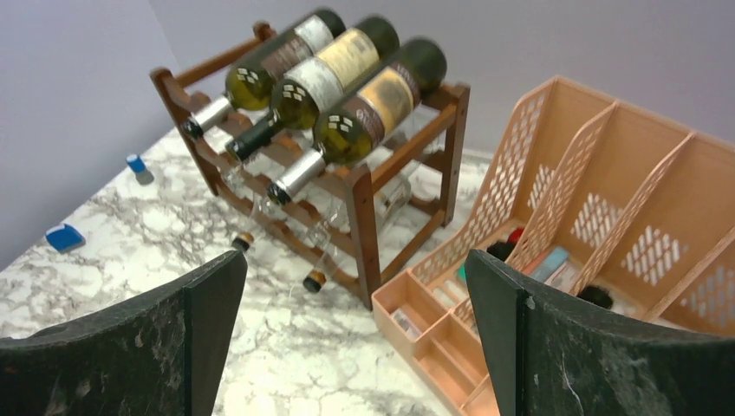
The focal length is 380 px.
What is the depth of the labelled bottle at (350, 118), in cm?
42.5
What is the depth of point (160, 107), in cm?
95.2
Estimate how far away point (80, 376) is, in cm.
6.4
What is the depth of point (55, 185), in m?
0.76
